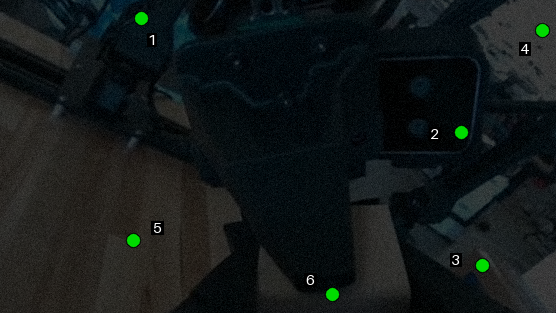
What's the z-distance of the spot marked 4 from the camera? 387.5 centimeters
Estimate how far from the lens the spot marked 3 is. 293.1 centimeters
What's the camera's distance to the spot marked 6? 8.3 centimeters
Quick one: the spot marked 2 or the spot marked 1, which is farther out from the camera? The spot marked 1
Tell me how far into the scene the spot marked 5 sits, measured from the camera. 49.1 centimeters
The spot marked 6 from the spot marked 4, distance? 464.4 centimeters
